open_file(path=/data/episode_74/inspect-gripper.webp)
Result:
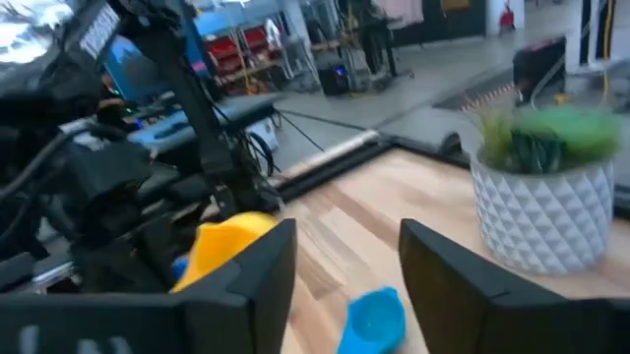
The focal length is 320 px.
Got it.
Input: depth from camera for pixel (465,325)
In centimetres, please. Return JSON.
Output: {"answer_cm": 6.7}
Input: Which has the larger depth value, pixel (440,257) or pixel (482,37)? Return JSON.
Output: {"answer": "pixel (482,37)"}
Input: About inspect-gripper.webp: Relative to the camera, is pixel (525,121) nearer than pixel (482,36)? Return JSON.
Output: {"answer": true}
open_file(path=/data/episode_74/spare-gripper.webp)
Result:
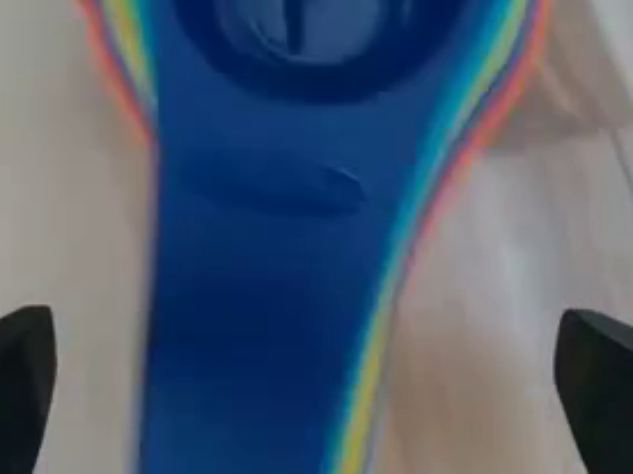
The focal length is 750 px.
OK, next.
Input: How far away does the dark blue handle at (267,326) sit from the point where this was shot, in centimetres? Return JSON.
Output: {"answer_cm": 11.1}
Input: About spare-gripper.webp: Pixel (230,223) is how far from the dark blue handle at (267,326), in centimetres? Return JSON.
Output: {"answer_cm": 1.6}
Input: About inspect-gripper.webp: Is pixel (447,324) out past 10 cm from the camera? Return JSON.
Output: {"answer": false}
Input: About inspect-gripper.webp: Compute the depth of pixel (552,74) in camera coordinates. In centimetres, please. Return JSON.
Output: {"answer_cm": 295.7}
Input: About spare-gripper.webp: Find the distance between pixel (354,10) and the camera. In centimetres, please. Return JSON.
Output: {"answer_cm": 12.0}
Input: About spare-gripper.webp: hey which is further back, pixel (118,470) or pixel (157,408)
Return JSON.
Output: {"answer": "pixel (118,470)"}
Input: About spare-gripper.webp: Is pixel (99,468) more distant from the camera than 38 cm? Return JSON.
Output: {"answer": false}
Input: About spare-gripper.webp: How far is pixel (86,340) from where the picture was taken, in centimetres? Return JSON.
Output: {"answer_cm": 18.2}
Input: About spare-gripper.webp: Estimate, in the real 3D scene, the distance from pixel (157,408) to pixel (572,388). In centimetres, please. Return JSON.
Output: {"answer_cm": 6.0}
